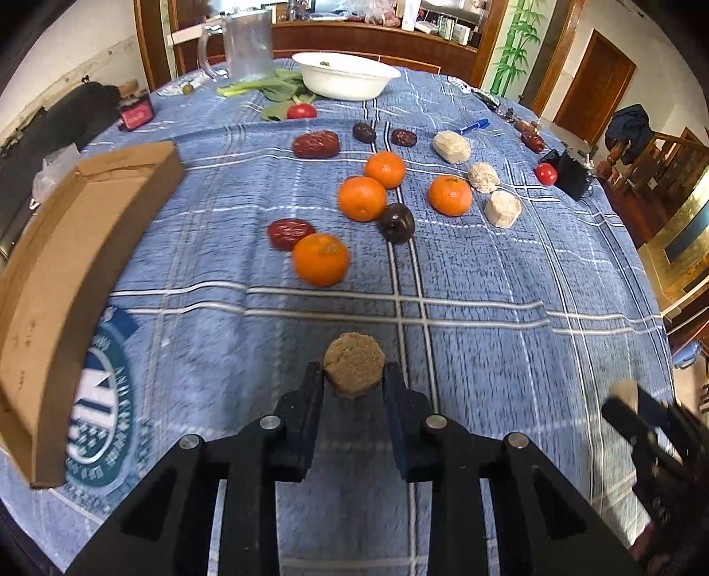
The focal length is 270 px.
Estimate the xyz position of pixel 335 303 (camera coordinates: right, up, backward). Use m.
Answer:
(-0.011, -0.003, -0.161)

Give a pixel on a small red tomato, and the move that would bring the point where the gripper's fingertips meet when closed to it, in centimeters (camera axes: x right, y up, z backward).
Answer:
(545,173), offset (24.0, 19.1, -12.0)

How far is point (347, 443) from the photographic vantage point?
0.124 meters

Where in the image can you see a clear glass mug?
[244, 44]

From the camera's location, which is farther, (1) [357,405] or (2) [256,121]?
(2) [256,121]

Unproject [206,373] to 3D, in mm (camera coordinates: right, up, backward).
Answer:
(-80, -40, -128)

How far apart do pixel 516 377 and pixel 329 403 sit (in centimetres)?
11.6

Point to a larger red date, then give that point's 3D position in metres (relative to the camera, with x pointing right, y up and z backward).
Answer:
[316,144], at (-0.033, 0.138, -0.215)

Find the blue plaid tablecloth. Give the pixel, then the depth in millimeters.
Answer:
[488,275], 180 millimeters

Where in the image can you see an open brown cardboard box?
(79, 248)

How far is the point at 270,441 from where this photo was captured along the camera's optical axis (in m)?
0.069

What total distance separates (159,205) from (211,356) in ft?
0.494

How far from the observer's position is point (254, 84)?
302mm

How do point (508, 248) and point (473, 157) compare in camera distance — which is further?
point (473, 157)

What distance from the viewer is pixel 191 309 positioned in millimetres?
147

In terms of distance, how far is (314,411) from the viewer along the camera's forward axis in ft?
0.283

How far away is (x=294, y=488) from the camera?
4.30 inches

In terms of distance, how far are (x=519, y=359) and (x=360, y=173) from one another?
0.193 meters

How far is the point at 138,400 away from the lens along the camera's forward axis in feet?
0.382

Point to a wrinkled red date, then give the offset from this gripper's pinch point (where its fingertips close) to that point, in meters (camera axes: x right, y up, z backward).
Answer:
(290, 233), offset (-0.039, 0.075, -0.033)

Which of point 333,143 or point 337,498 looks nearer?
point 337,498

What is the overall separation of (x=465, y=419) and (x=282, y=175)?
0.739ft

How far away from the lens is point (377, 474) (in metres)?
0.116
